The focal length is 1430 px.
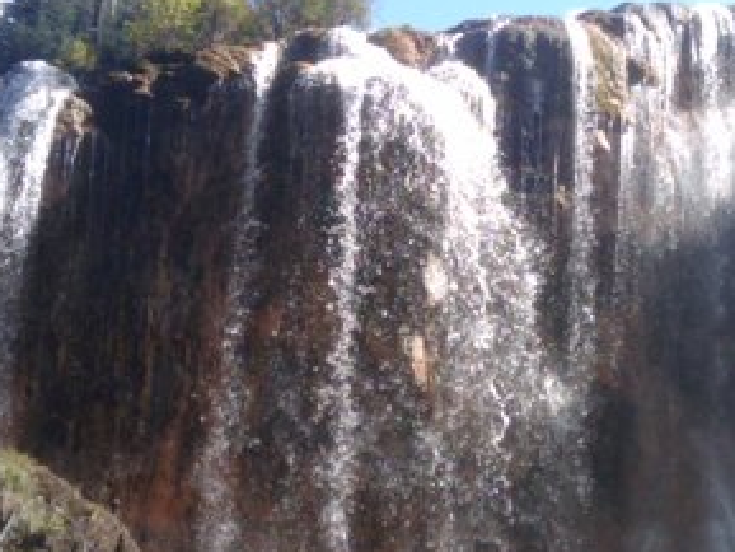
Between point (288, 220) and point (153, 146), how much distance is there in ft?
9.13

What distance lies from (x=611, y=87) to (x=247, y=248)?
23.6 feet

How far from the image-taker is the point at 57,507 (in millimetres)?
14221

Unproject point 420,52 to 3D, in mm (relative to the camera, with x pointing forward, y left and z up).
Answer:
(24246, -907, 3775)

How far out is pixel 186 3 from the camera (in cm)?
3438

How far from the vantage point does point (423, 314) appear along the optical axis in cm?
2111

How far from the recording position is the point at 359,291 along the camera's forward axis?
69.2 feet

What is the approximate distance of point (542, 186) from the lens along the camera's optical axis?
23027 mm

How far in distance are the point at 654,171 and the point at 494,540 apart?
7137mm

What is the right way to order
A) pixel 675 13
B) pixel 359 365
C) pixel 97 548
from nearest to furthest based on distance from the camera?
pixel 97 548
pixel 359 365
pixel 675 13

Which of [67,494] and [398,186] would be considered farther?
[398,186]

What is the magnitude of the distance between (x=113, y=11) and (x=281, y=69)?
18.6 meters

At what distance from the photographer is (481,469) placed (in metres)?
21.0

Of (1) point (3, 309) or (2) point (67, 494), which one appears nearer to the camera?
(2) point (67, 494)

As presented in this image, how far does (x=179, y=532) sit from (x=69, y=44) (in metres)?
19.6

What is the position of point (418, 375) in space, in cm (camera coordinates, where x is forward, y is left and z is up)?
(2077, -74, -144)

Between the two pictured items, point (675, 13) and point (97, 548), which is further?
point (675, 13)

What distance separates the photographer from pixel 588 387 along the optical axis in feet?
72.1

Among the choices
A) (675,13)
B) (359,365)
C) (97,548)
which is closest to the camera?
(97,548)

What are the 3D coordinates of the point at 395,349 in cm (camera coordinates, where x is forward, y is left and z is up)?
(2083, -41, -107)

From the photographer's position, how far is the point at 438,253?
21.5m

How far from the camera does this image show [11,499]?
45.4ft

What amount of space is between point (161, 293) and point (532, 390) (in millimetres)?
5740
